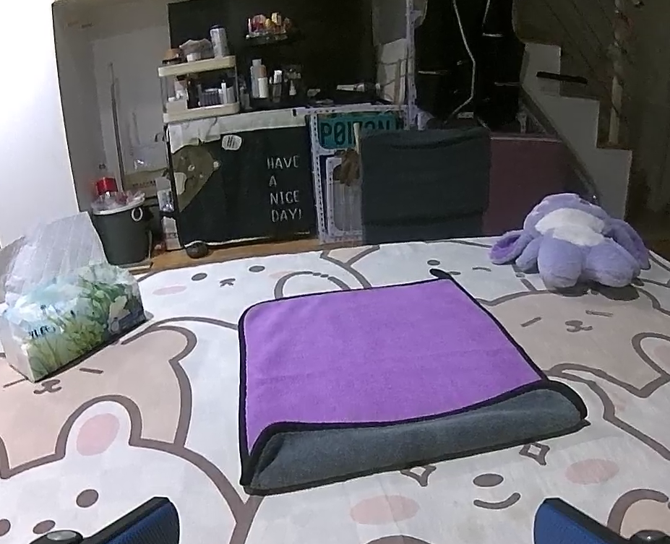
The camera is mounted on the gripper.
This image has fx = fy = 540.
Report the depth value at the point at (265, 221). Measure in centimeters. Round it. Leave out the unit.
238
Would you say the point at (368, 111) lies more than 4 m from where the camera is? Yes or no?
no
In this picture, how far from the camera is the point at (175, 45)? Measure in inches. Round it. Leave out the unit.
91
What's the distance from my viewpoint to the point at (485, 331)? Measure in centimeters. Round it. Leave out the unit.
58
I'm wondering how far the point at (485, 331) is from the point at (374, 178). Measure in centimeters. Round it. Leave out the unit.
90
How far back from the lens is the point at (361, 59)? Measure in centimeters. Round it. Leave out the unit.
250
